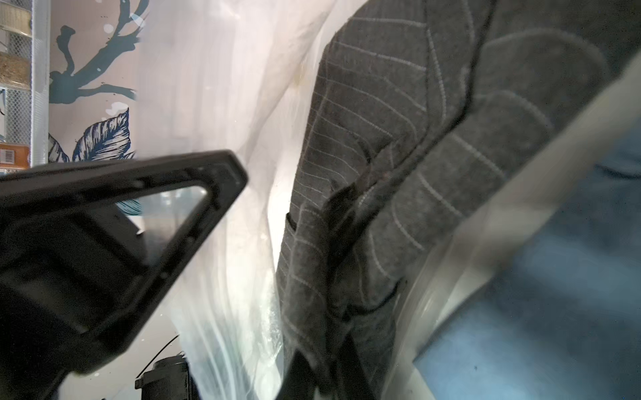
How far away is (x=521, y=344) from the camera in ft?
0.313

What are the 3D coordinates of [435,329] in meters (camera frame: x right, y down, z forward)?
(0.066, 0.070, 0.128)

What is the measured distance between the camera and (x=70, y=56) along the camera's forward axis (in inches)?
19.03

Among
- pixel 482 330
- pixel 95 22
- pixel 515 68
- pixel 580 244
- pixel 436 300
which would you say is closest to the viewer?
pixel 515 68

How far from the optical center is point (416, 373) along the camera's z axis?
0.136 m

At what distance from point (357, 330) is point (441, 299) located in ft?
0.215

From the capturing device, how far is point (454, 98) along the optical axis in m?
0.078

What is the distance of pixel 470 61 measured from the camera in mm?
73

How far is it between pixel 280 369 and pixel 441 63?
31.1 centimetres

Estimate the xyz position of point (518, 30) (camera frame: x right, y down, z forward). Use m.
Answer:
(0.054, -0.042, 0.060)

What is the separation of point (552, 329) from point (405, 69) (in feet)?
0.375

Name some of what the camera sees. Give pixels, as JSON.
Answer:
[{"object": "grey shirt", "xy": [399, 138]}]

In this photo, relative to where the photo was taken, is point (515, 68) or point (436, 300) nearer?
point (515, 68)

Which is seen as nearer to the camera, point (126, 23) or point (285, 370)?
point (285, 370)

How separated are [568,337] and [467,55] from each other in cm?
10.4

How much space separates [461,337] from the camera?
4.53 inches

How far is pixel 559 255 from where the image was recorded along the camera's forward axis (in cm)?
8.8

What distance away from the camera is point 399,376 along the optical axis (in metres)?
0.146
